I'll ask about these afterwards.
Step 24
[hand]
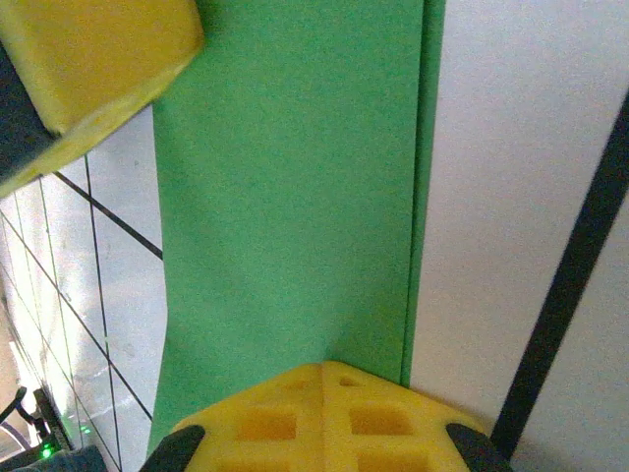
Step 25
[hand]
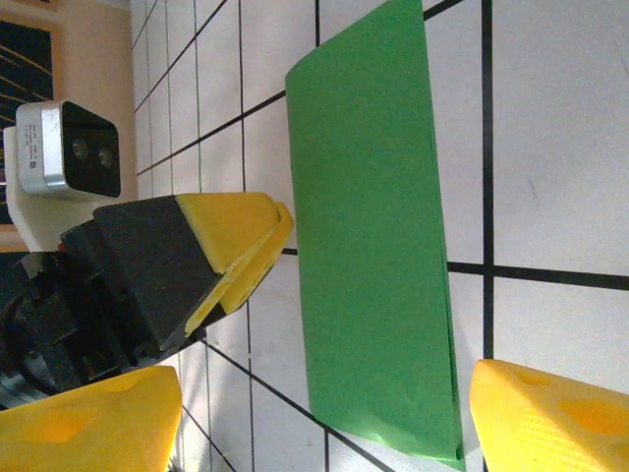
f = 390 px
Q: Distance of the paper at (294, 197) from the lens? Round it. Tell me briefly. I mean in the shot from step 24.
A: Approximately 0.09 metres.
